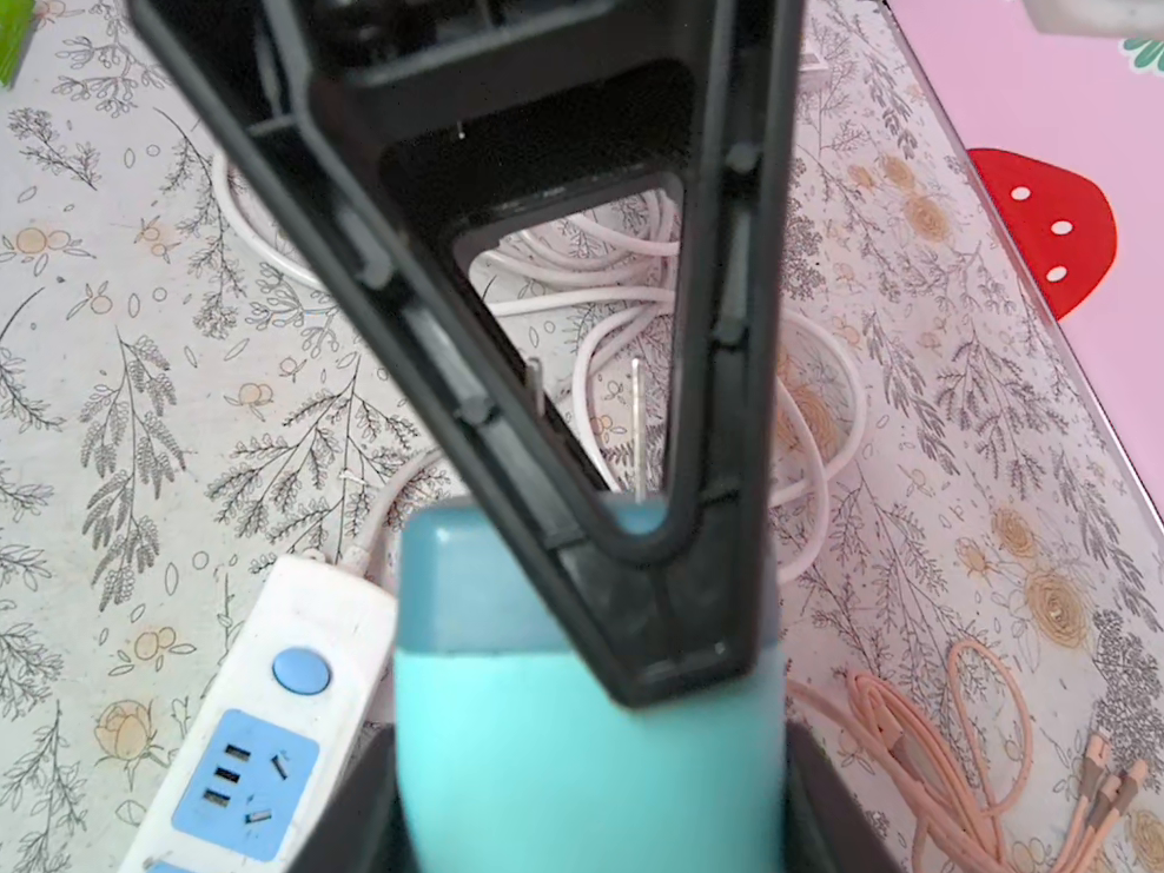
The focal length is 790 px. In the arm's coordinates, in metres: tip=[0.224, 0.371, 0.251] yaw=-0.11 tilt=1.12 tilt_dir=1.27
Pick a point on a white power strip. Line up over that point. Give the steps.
White power strip: pixel (258, 764)
Going straight down, the gripper lands at: (585, 779)
Gap right in the picture ≈ -0.034 m
Gap up in the picture ≈ 0.028 m
Picture right, in the arm's axes = (cos(yaw), sin(yaw)) = (cos(-0.11), sin(-0.11)) = (0.994, -0.110)
Picture up, in the arm's axes = (-sin(yaw), cos(yaw)) = (0.110, 0.994)
Move = gap right · picture right + gap up · picture up = -0.034 · (0.994, -0.110) + 0.028 · (0.110, 0.994) = (-0.031, 0.032) m
Target = tip + move = (0.224, 0.371) + (-0.031, 0.032) = (0.193, 0.403) m
Length of the move = √((-0.031)² + 0.032²) = 0.045 m
Lined up before the move (within 0.02 m)? 0.045 ≥ 0.02, so no
